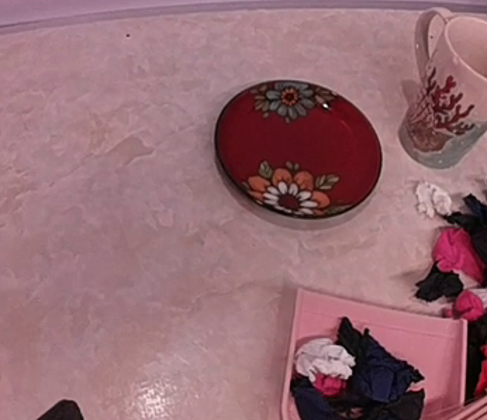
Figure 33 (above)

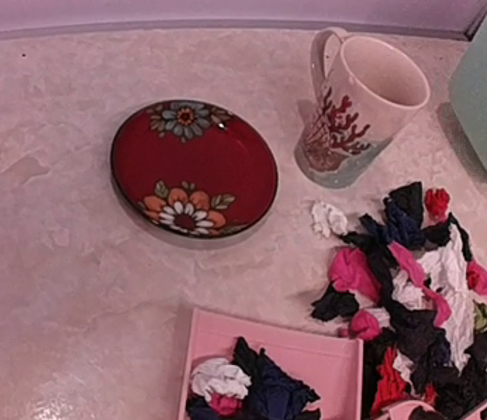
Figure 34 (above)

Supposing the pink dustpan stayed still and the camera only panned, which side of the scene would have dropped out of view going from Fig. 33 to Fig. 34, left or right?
left
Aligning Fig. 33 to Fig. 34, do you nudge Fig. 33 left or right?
left
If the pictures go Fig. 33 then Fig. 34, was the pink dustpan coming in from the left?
no
